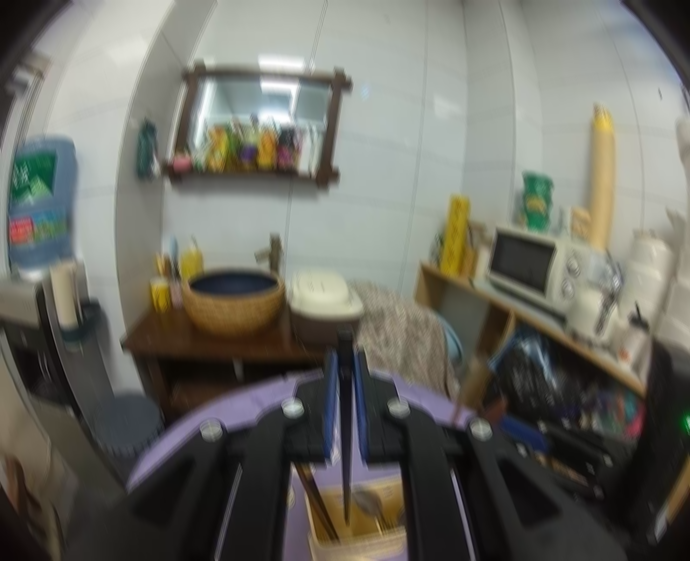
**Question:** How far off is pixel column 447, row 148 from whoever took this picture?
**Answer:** about 118.9 centimetres

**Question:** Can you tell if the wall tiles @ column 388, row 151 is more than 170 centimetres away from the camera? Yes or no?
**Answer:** no

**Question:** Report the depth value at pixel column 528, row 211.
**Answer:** about 83.3 centimetres

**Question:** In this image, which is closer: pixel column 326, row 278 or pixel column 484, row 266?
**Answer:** pixel column 326, row 278

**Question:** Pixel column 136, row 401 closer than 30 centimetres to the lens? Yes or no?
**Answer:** no

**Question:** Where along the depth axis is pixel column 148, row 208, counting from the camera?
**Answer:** about 79.1 centimetres

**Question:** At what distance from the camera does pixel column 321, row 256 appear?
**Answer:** about 120.5 centimetres

